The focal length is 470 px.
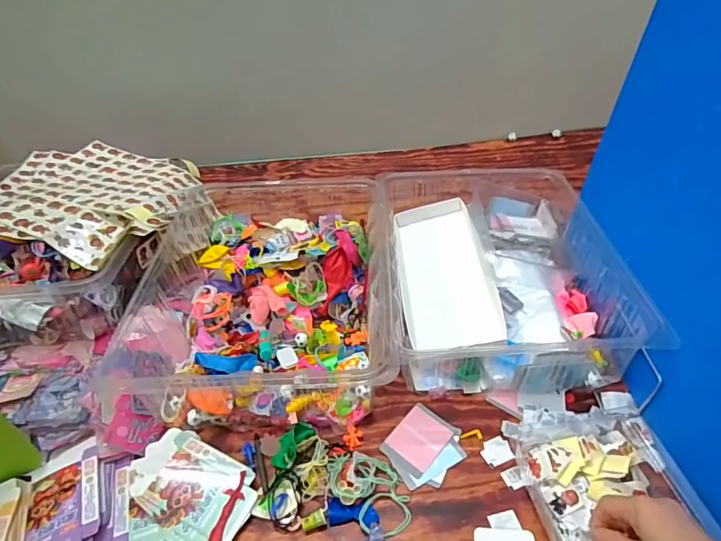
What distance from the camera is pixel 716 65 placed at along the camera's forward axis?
20.83 inches

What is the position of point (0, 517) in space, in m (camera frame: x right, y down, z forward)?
(-0.413, 0.284, 0.540)

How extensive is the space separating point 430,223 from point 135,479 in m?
0.638

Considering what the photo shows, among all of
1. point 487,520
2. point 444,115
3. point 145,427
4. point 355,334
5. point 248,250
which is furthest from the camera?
point 444,115

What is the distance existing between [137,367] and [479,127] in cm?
110.5

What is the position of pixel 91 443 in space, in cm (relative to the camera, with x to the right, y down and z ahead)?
(-34.7, 22.2, 60.5)

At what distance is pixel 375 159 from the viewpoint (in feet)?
4.084

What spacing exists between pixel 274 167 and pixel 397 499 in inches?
34.79

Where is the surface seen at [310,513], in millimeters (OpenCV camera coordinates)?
(-58, 285, 553)

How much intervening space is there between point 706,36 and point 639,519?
524 millimetres

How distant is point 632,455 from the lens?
0.552 metres

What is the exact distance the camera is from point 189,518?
0.538m

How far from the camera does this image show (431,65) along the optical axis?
4.079 feet

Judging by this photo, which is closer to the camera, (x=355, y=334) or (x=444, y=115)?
(x=355, y=334)

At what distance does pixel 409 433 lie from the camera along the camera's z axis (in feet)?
2.038

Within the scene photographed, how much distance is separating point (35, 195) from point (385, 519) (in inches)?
31.68

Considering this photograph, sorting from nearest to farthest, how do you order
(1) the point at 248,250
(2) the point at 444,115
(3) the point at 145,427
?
(3) the point at 145,427 < (1) the point at 248,250 < (2) the point at 444,115

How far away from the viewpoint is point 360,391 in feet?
2.064

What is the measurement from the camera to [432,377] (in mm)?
687

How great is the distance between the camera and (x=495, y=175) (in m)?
0.896

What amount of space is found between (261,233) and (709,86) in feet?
2.236

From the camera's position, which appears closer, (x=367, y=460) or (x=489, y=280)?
(x=367, y=460)

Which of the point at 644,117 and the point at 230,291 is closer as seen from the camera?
the point at 644,117
